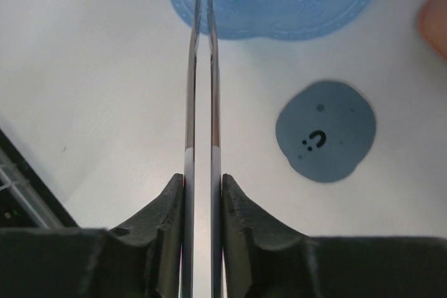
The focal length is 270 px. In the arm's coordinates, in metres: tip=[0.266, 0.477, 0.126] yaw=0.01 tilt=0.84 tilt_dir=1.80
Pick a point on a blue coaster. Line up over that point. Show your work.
Blue coaster: at (325, 130)
Spot straight below the gripper: (232, 156)
Error right in the picture ≈ 0.083 m
Error up in the picture ≈ 0.026 m
Picture right, in the arm's axes = (cos(yaw), sin(yaw)) = (cos(0.01), sin(0.01)) = (1.000, 0.010)
Picture up, in the arm's axes = (-sin(yaw), cos(yaw)) = (-0.010, 1.000)
Move = error right × picture right + error up × picture up = 0.083 × (1.000, 0.010) + 0.026 × (-0.010, 1.000) = (0.083, 0.027) m
Goal = tip + move = (0.266, 0.477) + (0.083, 0.027) = (0.349, 0.504) m
Length of the move = √(0.083² + 0.027²) = 0.087 m
Lined up to begin with (within 0.02 m)? 0.087 ≥ 0.02, so no
